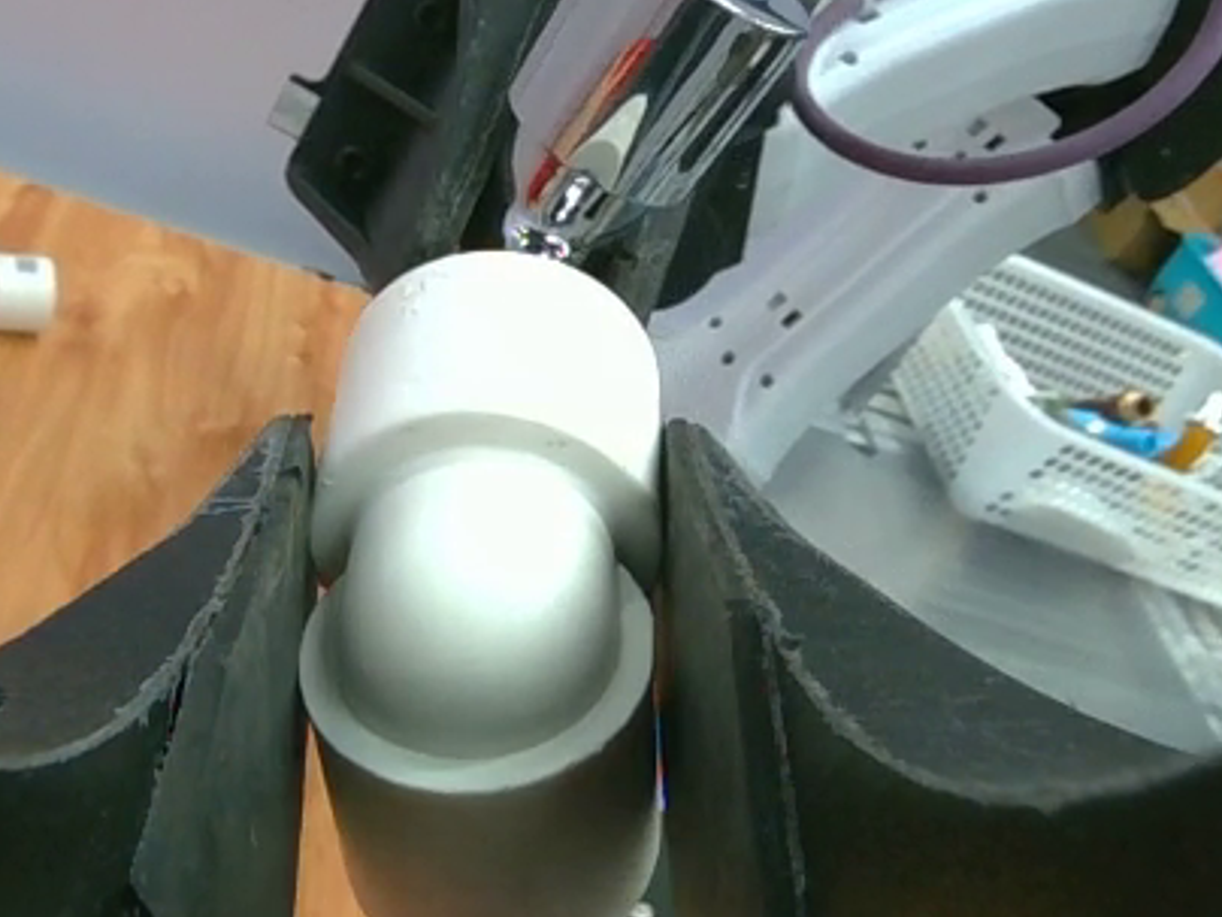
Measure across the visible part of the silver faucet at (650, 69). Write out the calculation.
Actual size ≈ 2.8 cm
Endpoints: (548, 23), (749, 114)
Size in pixels = √((749 − 548)² + (114 − 23)²) = 221 px
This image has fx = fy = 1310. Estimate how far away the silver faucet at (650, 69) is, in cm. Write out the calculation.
Distance = focal length × actual size ÷ size in pixels = 1310 × 2.8 ÷ 221 = 16.6 cm
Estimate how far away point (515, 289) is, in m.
0.137
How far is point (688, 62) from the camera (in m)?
0.158
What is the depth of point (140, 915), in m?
0.062
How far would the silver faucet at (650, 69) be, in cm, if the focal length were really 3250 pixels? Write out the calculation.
Distance = focal length × actual size ÷ size in pixels = 3250 × 2.8 ÷ 221 = 41.2 cm
